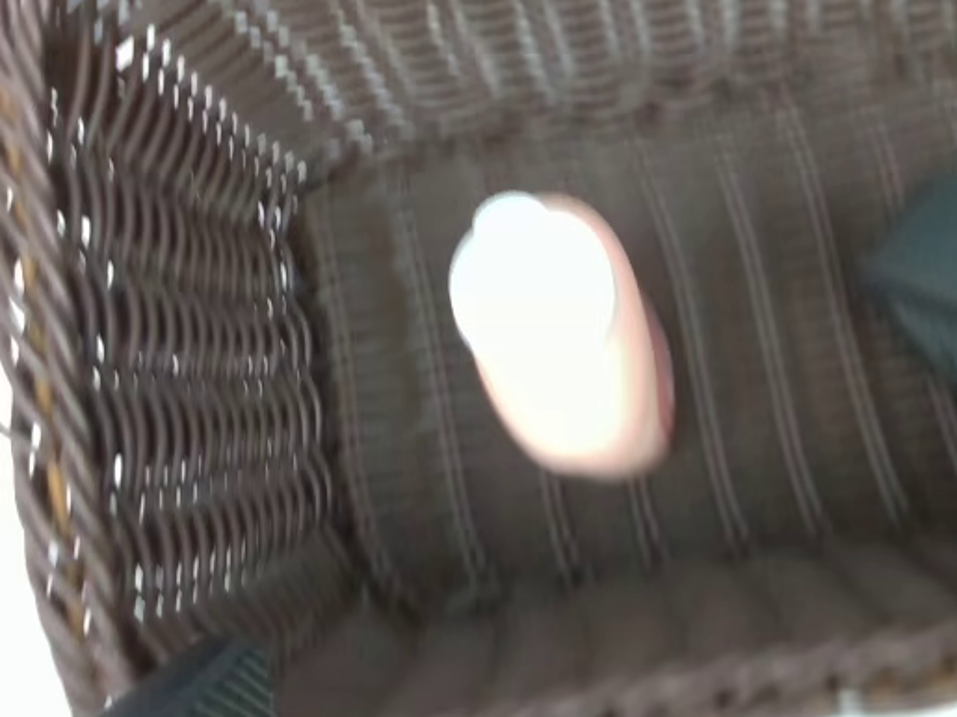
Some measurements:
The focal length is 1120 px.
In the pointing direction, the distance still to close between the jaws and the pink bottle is 71 millimetres.
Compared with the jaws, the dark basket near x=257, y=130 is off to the left.
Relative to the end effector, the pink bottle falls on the left.
